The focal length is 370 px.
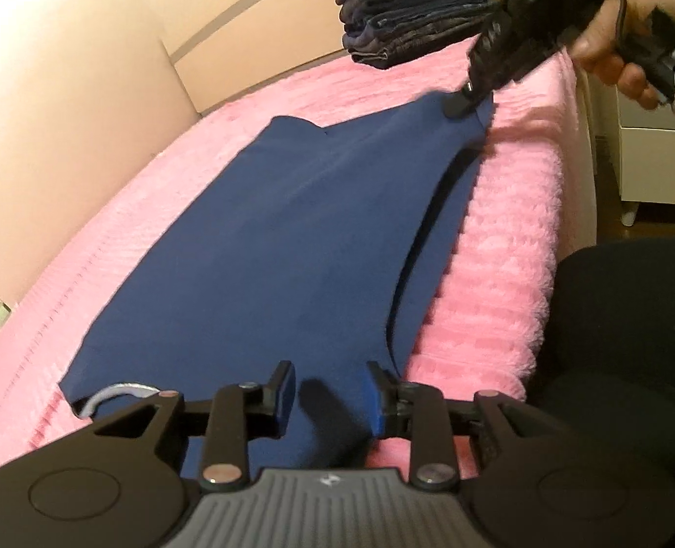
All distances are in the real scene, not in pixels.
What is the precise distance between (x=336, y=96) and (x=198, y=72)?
47.90 inches

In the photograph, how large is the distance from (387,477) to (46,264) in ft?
5.166

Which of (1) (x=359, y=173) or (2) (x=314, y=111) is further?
(2) (x=314, y=111)

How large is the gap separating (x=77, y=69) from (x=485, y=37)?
170.7 cm

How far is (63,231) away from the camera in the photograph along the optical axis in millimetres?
1159

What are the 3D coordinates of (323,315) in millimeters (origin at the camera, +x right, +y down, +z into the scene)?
(-8, 25, 219)

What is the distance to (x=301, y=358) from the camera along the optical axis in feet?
0.642

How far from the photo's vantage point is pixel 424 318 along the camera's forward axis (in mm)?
204

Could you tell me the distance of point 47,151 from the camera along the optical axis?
1062 millimetres

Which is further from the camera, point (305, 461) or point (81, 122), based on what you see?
point (81, 122)

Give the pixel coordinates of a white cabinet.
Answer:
(668, 165)

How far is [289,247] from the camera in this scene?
286mm

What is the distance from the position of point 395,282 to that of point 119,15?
1.952m

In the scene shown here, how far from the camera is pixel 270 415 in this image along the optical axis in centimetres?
10.3

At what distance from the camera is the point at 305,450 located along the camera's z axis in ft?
0.499

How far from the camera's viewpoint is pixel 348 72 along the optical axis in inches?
30.72

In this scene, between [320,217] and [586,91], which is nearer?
[320,217]

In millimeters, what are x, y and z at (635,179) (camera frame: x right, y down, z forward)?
(765, -251, 673)
